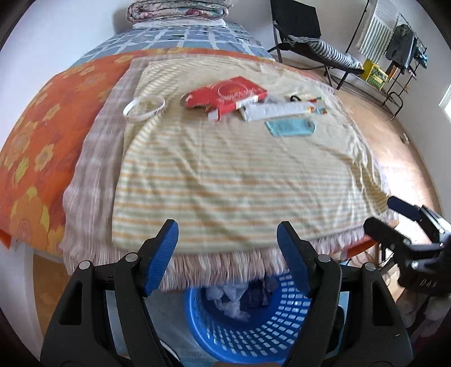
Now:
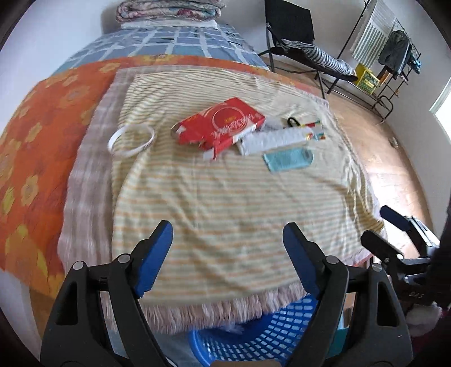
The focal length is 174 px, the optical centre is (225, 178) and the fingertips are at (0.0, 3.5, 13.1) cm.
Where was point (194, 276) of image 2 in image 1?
[193, 222]
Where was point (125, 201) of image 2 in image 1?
[134, 152]
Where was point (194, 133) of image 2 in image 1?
[201, 99]
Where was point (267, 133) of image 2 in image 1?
[269, 105]
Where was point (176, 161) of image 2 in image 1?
[184, 122]
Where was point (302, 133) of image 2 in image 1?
[304, 106]
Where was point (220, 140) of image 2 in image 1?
[224, 104]
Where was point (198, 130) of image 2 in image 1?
[204, 97]
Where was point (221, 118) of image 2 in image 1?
[226, 90]
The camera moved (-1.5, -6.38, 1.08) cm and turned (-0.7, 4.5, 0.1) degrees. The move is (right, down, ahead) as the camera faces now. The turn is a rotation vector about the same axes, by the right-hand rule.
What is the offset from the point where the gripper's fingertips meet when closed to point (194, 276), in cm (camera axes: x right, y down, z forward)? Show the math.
Same point in image 1: (193, 222)
Lens distortion: too large to triangulate
Estimated depth ≈ 17.1 cm
Right of the camera ≈ -3.5 cm
Down from the camera ≈ 11.0 cm
Offset = (right, down, depth) − fingertips = (-3.5, 11.0, 17.1) − (0.0, 3.5, 13.1) = (-3.5, 7.5, 4.0) cm
Is that point where the fingertips would close? no
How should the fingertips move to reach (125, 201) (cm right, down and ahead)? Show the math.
Same point in image 1: (134, 152)
Lens distortion: too large to triangulate
Estimated depth ≈ 18.3 cm
Right of the camera ≈ -12.1 cm
Down from the camera ≈ 2.9 cm
Offset = (right, down, depth) − fingertips = (-12.1, 2.9, 18.3) − (0.0, 3.5, 13.1) = (-12.1, -0.6, 5.2) cm
Is that point where the fingertips would close? no
